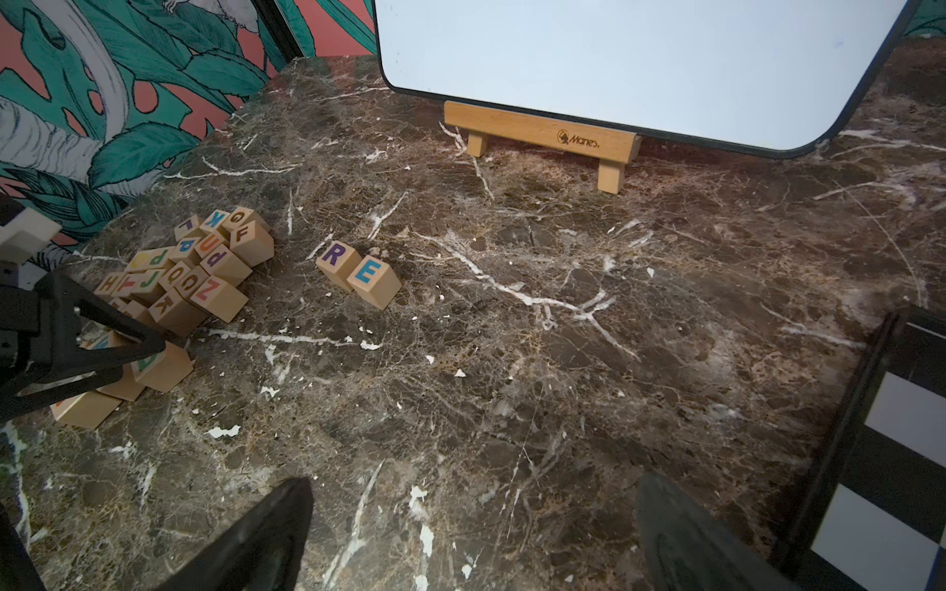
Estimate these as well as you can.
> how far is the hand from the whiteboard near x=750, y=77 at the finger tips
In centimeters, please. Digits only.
29.1
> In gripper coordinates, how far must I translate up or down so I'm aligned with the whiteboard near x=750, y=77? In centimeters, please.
11.5 up
